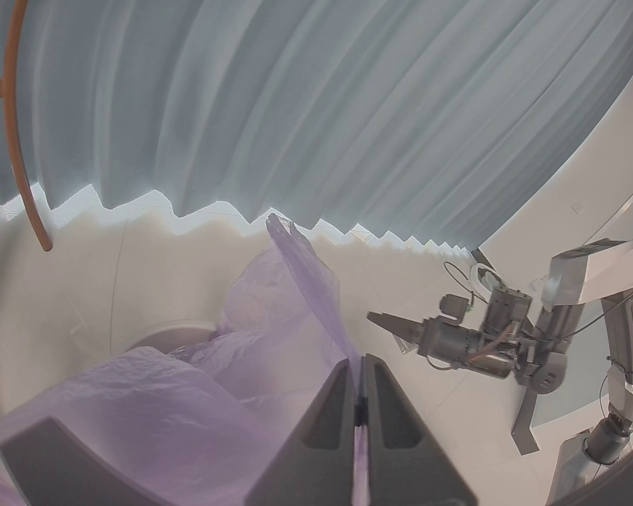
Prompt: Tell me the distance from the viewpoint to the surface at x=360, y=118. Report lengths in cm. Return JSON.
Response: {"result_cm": 55.3}

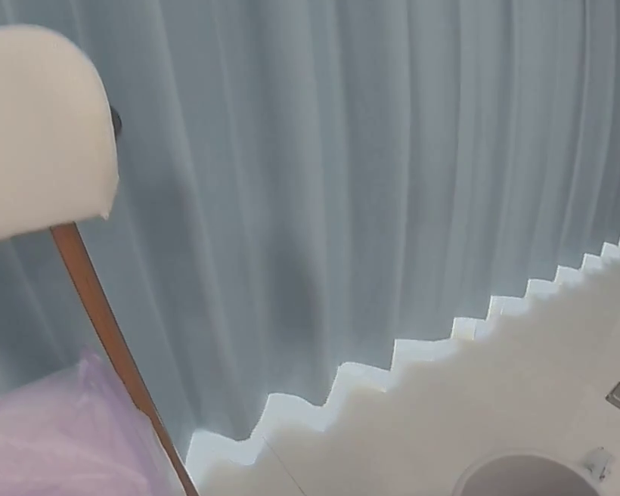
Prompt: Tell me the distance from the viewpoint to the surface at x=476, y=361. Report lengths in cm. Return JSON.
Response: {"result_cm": 101.2}

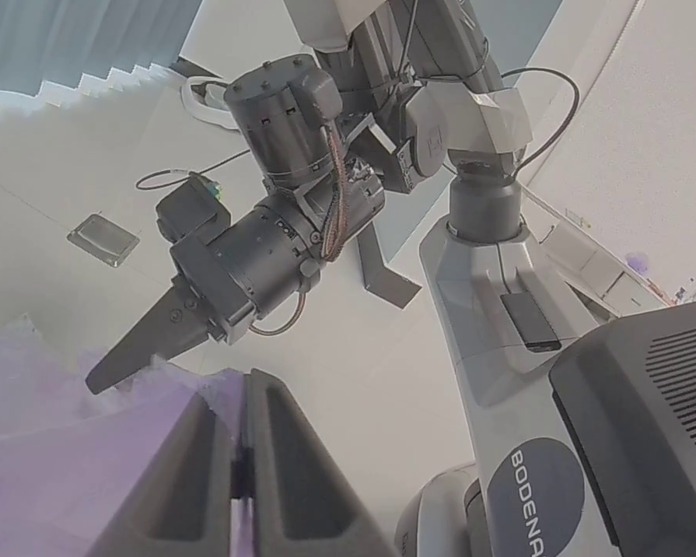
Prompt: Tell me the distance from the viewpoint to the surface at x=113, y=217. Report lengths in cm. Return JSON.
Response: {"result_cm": 74.6}

